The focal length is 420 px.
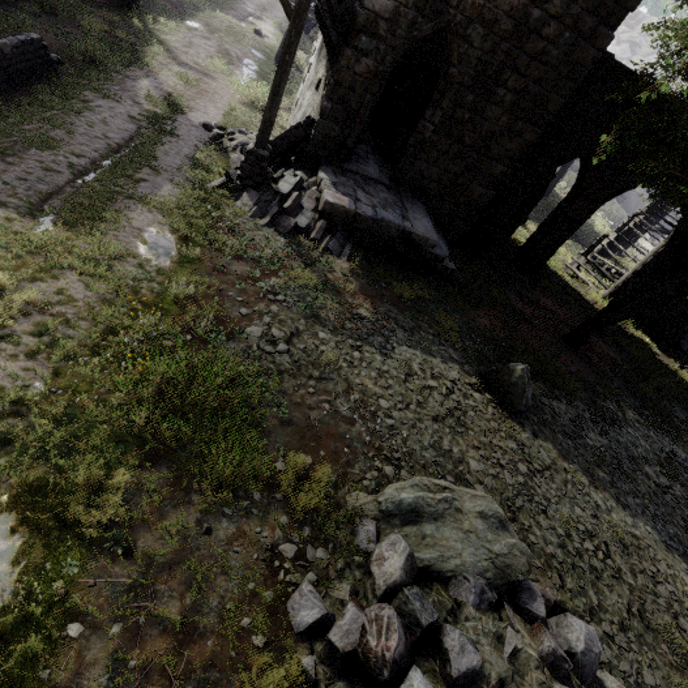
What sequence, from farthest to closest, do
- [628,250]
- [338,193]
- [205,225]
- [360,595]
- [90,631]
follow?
[628,250]
[338,193]
[205,225]
[360,595]
[90,631]

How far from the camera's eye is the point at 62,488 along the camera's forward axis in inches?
163

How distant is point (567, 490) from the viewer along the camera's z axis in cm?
803

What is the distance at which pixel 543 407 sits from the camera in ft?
31.9

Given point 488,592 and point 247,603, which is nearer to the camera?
point 247,603

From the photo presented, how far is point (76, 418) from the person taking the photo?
4690 millimetres

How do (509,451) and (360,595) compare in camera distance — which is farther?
(509,451)

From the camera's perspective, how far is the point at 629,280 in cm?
1772

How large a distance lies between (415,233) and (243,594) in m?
9.52

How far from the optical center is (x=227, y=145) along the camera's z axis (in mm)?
12218

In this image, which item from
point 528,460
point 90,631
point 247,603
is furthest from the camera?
point 528,460

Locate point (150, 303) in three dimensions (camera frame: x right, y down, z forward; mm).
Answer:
(-3069, -645, 6523)

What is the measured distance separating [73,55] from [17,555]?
578 inches

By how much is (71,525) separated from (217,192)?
805 cm

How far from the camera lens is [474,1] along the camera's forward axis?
9597mm

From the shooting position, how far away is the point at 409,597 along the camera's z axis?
4.44 m

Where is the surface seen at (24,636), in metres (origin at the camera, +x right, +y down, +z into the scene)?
(-2.56, 2.33, 3.31)

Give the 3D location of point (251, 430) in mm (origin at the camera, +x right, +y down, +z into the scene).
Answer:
(-1211, 1115, 5411)

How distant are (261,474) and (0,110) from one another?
943 centimetres

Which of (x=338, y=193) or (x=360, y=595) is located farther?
(x=338, y=193)

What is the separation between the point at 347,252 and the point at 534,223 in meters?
18.1

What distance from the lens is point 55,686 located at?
3.23 m

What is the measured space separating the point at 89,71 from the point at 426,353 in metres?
12.8
